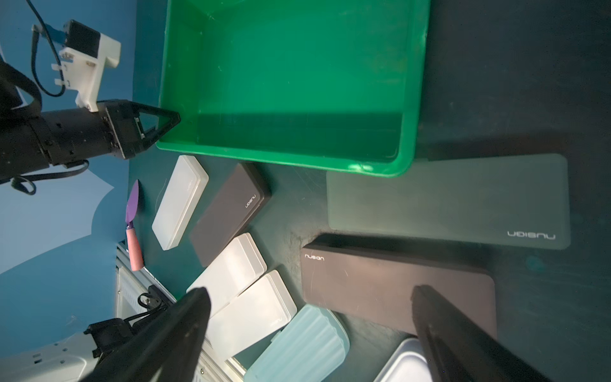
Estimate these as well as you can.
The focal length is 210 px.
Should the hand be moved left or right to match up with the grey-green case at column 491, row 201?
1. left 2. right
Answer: 2.
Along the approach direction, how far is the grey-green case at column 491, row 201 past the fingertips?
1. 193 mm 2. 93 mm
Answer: 2.
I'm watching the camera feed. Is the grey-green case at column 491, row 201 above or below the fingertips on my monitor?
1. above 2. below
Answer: 1.
